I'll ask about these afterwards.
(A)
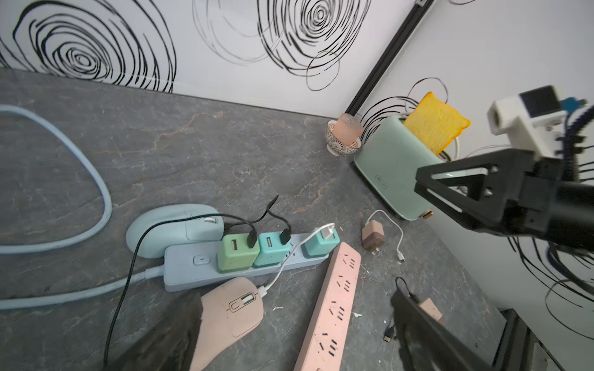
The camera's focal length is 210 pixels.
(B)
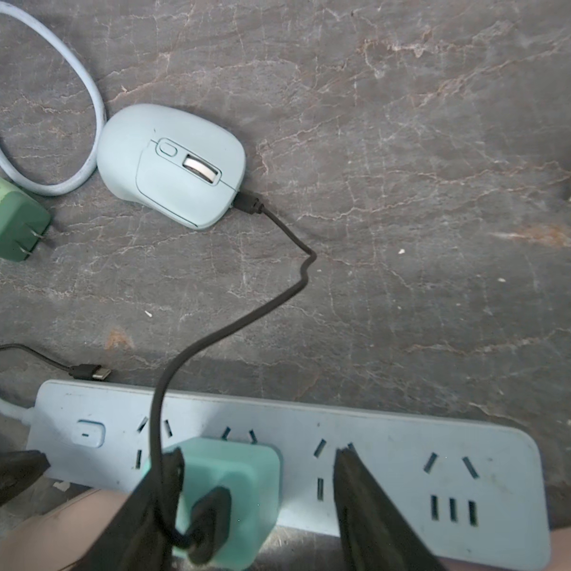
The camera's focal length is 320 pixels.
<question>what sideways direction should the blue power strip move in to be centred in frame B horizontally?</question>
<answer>Left.</answer>
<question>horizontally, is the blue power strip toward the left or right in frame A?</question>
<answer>Left.</answer>
